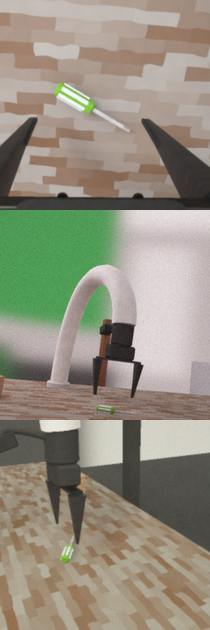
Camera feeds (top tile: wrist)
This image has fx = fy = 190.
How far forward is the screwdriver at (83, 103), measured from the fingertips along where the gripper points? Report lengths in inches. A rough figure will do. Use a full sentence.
Along the gripper's pointing direction, the screwdriver at (83, 103) lies ahead of the fingertips by 1in.
